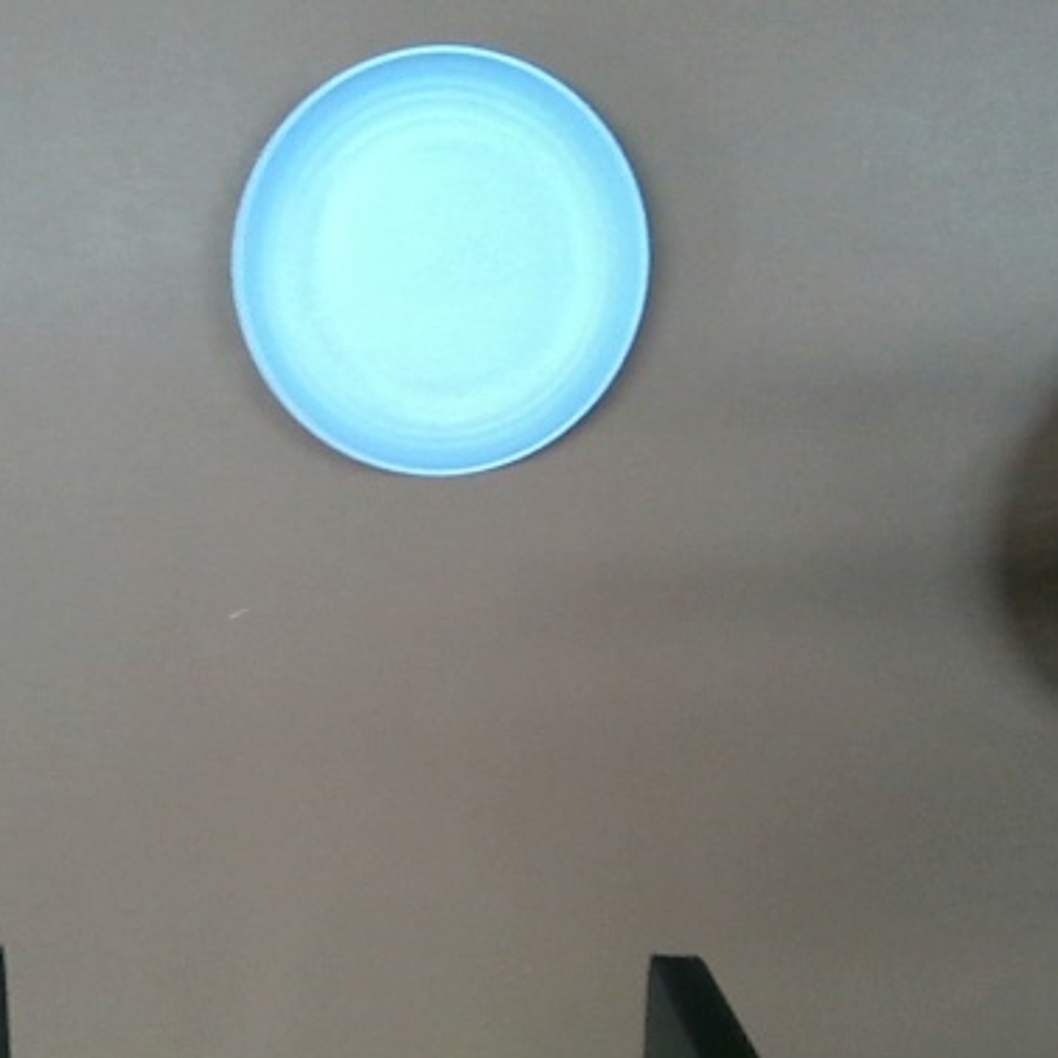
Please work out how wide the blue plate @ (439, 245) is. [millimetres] About 199 millimeters.
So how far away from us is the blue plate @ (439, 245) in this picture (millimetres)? About 537 millimeters.
